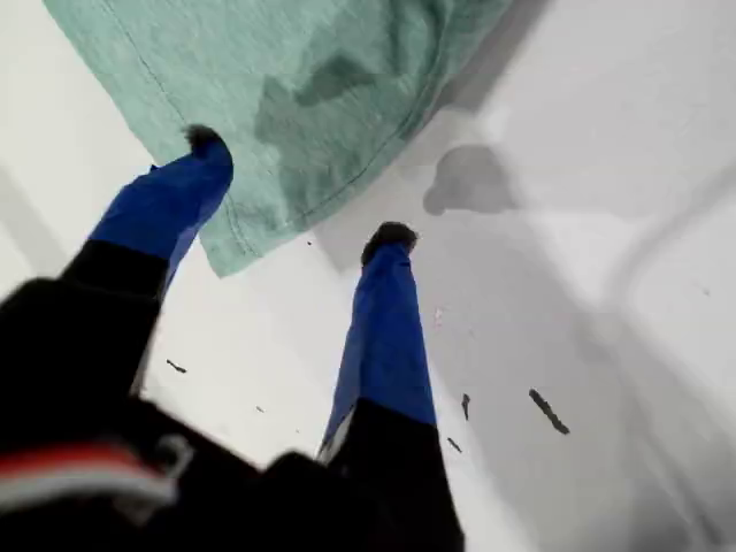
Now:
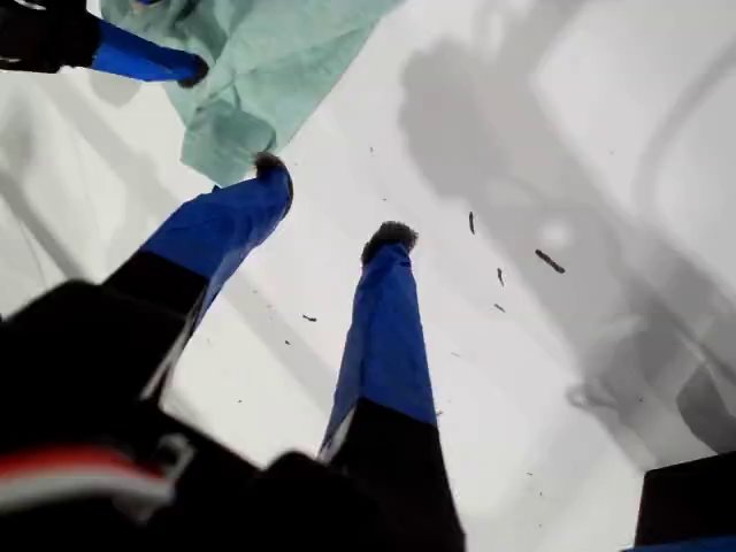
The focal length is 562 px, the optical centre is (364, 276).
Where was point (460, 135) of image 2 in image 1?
[390, 208]
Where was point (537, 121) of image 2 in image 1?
[508, 224]
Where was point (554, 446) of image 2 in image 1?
out of view
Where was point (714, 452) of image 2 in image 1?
out of view
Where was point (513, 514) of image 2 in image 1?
out of view
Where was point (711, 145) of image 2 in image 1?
out of view
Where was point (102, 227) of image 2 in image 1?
out of view
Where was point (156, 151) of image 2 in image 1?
out of view
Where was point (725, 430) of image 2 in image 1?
out of view
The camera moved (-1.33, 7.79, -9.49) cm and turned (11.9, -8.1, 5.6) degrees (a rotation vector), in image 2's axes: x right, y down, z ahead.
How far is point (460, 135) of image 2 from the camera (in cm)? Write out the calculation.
Same point in image 1: (390, 208)
Lens distortion: small
With the camera's turn undone = (390, 208) rotated by (-11.9, 8.1, -5.6) degrees = (469, 319)
Disparity in y = 319 − 135 = 184 px
Pixels from centre = 319 − 276 = 43 px
Depth = (focal length × move down − pixels from centre × move ahead) / disparity = (562 × 7.79 − 43 × (-9.49)) / 184 = (4377.98 − (-408.07)) / 184 = 4786.05 / 184 = 26.0 cm
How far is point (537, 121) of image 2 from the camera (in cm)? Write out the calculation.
Same point in image 1: (508, 224)
Lens distortion: small
With the camera's turn undone = (508, 224) rotated by (-11.9, 8.1, -5.6) degrees = (596, 323)
Disparity in y = 323 − 121 = 202 px
Pixels from centre = 323 − 276 = 47 px
Depth = (focal length × move down − pixels from centre × move ahead) / disparity = (562 × 7.79 − 47 × (-9.49)) / 202 = (4377.98 − (-446.03)) / 202 = 4824.01 / 202 = 23.9 cm
